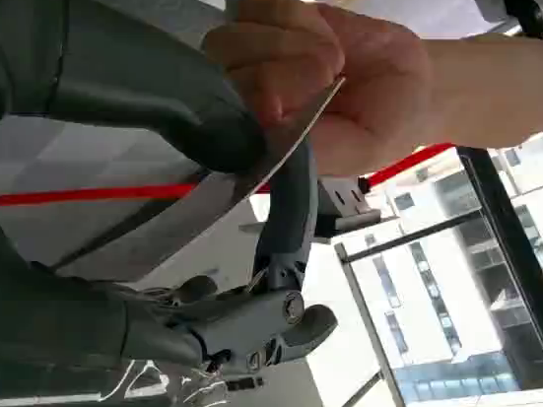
* **distant one of the surface at (458, 272), the surface at (118, 163):** surface at (458, 272)
* **the surface at (458, 272) distance from the surface at (390, 341) (feet):** 3.0
* **deeper of the surface at (29, 182) and the surface at (390, 341):** surface at (390, 341)
